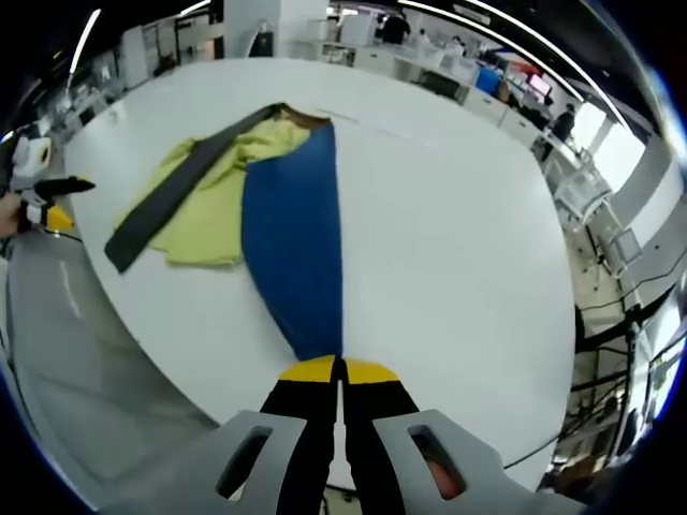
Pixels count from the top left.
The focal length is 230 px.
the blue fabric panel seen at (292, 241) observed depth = 241 mm
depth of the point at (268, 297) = 216 mm
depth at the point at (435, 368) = 209 mm
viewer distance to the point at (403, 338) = 223 mm
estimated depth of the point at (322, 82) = 622 mm
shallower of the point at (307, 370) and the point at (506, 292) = the point at (307, 370)
